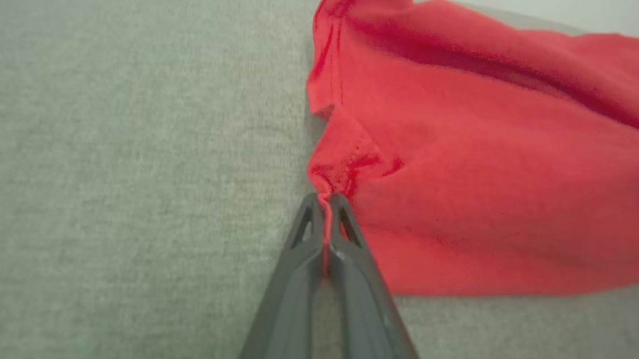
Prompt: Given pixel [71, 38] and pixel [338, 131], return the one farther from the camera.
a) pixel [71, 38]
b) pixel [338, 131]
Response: a) pixel [71, 38]

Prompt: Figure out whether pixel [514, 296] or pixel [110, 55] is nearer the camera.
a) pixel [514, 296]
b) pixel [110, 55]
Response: a) pixel [514, 296]

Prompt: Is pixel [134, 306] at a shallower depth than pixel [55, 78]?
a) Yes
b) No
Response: a) Yes

